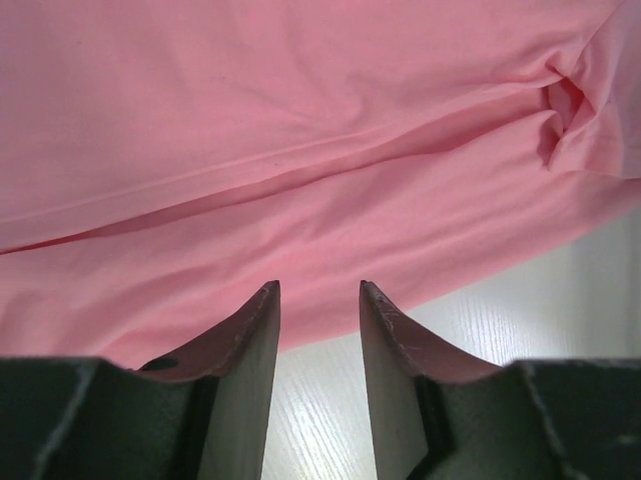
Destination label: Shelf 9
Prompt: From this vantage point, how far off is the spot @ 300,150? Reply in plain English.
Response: The distance from the camera to the spot @ 300,150 comes out to 210mm.

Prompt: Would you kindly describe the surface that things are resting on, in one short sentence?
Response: It is a plain, pale surface that looks white or light grey.

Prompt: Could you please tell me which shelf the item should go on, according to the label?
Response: Shelf 9

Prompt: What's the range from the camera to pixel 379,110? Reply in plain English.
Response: In camera coordinates, pixel 379,110 has a depth of 217mm.

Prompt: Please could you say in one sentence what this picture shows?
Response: A large piece of pink fabric with some folds is spread out in front of a robot's or hand-held gripper.

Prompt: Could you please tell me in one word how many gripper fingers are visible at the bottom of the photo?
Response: Two

